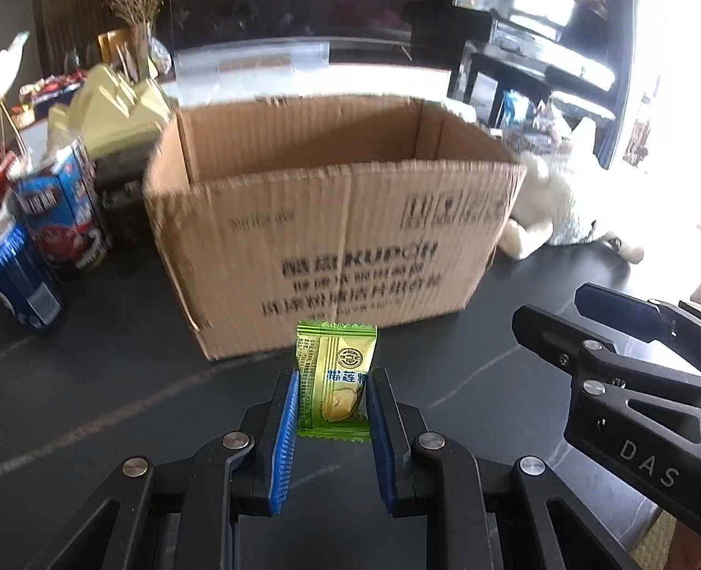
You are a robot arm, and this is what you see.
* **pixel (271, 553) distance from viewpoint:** 15.9 cm
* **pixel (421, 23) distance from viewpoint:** 131.6 cm
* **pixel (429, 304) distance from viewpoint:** 27.3 cm
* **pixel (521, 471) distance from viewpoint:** 6.3 cm
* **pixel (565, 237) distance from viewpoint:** 38.8 cm
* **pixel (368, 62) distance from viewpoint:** 119.2 cm
